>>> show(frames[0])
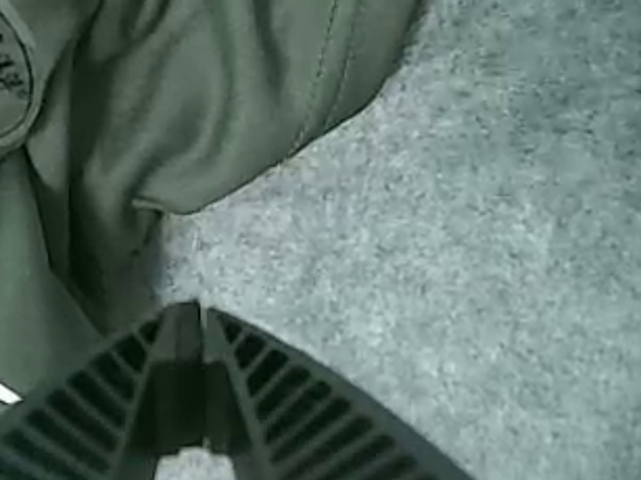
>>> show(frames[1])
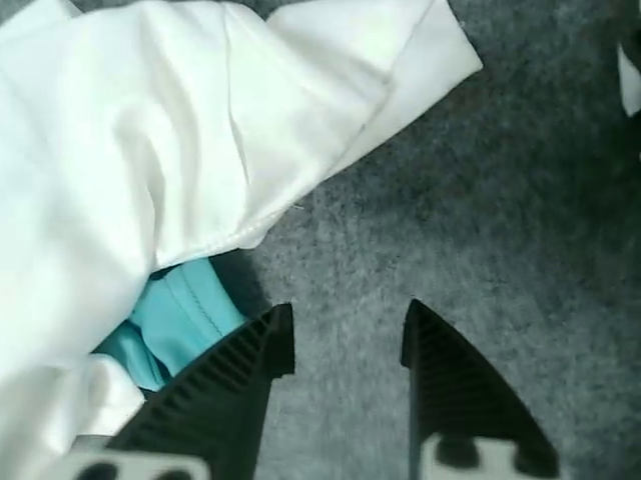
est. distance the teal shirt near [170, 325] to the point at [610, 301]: 0.16 metres.
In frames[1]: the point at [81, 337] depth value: 0.16 metres.
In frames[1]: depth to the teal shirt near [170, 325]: 0.18 metres.
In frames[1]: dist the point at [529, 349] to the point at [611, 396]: 0.03 metres.
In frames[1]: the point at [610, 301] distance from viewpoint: 0.16 metres.
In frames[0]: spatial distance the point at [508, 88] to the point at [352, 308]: 0.06 metres.
